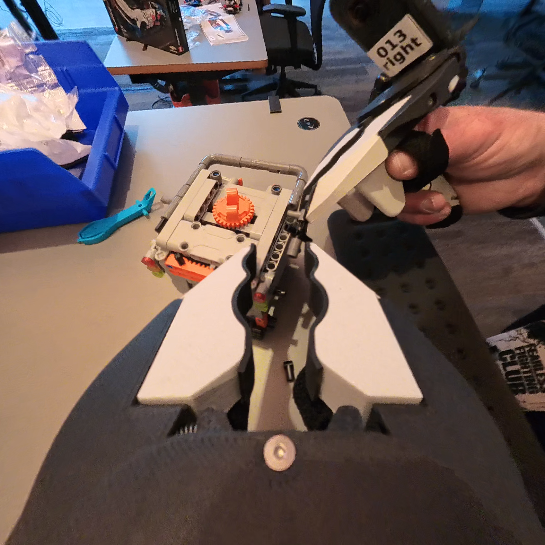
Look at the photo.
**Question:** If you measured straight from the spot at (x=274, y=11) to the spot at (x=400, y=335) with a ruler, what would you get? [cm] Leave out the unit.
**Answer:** 202.6

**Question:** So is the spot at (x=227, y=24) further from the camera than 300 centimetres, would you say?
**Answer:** No

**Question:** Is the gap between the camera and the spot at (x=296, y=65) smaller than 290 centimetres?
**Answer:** Yes

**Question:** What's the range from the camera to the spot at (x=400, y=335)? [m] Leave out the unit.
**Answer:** 0.077

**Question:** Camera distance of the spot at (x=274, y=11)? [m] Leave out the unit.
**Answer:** 1.457

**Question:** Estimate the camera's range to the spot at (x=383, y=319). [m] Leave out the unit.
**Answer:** 0.083

